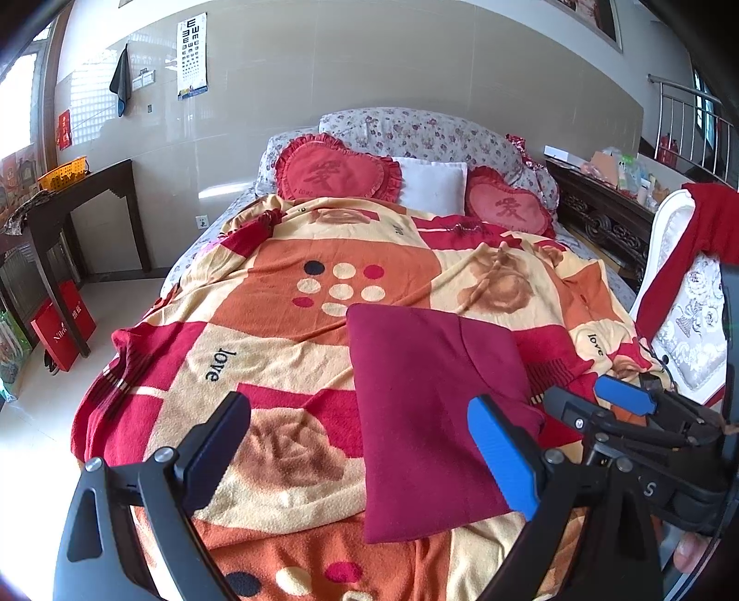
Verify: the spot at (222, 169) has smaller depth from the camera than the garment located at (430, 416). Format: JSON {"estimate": false}
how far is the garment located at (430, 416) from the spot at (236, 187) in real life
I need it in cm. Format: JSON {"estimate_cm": 151.0}
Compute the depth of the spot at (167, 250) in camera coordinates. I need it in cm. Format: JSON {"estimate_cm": 152.3}
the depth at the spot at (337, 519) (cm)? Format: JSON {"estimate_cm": 20.4}
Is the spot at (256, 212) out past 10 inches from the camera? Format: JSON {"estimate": true}
